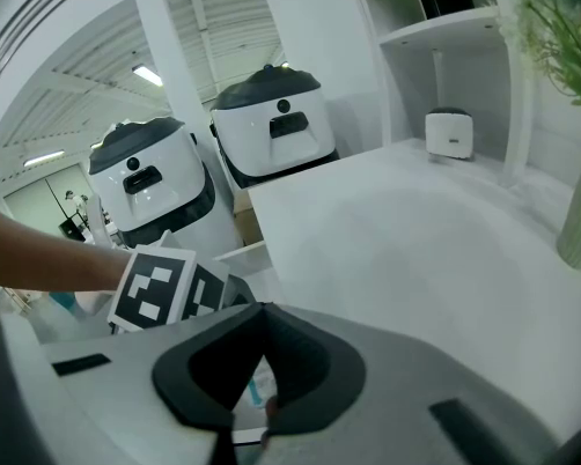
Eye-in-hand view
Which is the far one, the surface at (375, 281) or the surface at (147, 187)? The surface at (147, 187).
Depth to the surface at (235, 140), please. 64.2 cm.
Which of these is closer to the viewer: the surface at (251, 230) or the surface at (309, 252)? The surface at (309, 252).
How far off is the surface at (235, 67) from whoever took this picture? 328.2 cm.
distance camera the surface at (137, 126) 45.8 cm.
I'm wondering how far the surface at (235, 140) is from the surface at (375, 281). 72.2 cm.
